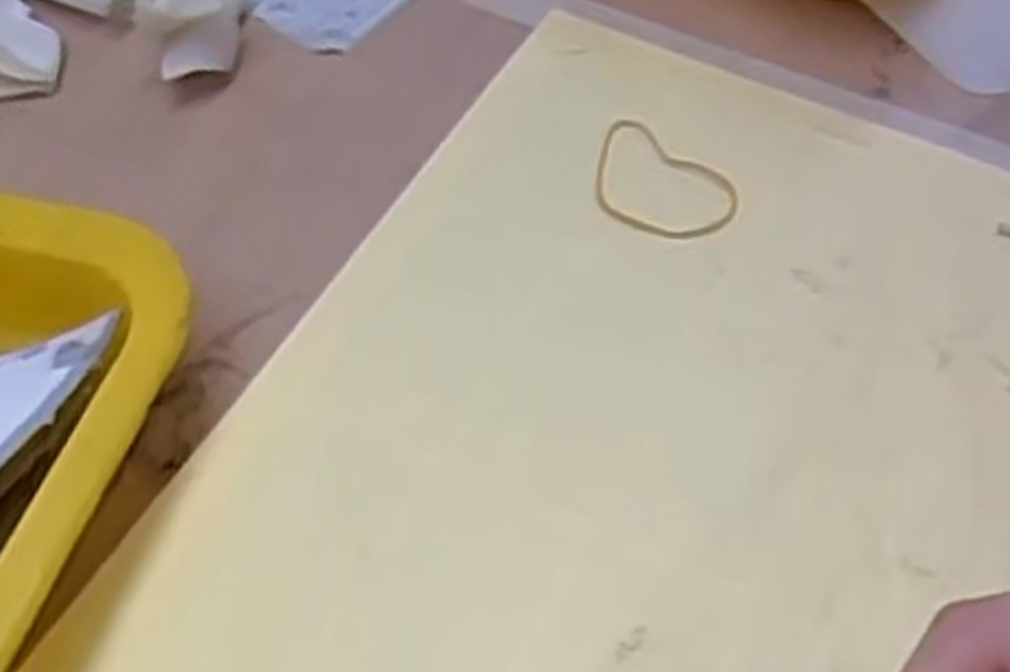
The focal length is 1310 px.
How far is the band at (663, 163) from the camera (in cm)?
44.3
